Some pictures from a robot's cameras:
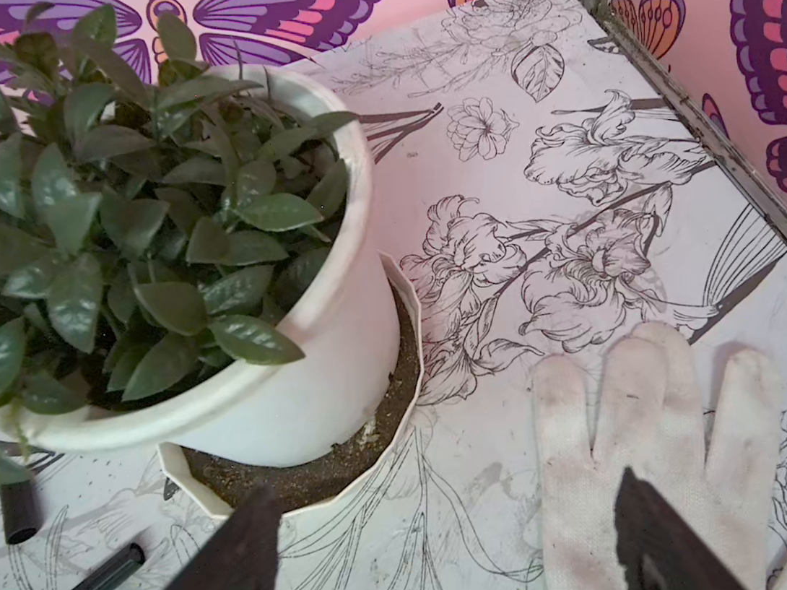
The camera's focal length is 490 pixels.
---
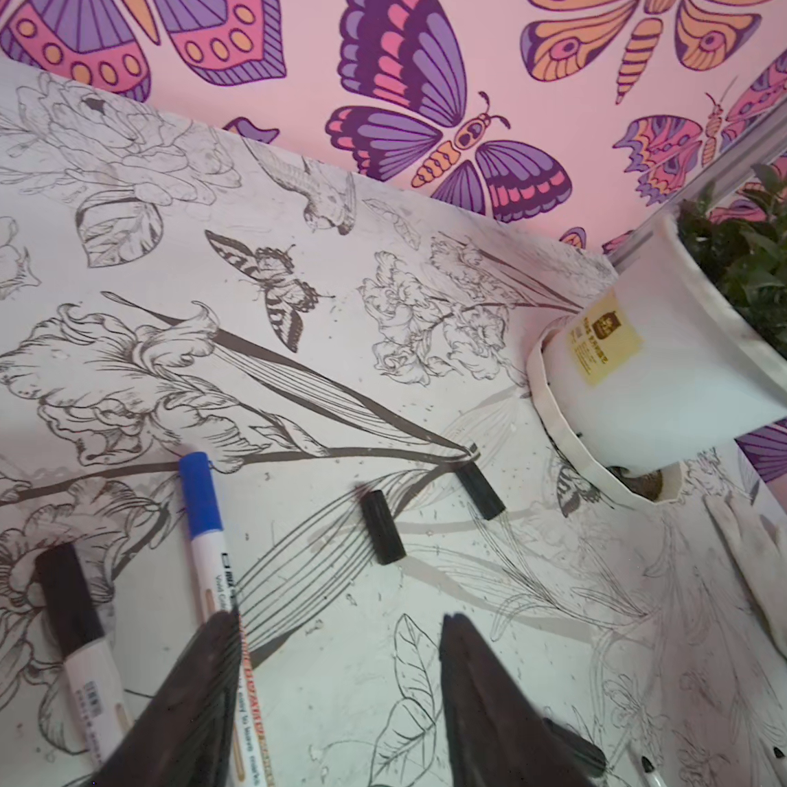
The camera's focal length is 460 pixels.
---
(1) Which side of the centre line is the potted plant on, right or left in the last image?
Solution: Right
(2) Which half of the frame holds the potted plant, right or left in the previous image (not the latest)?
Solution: Left
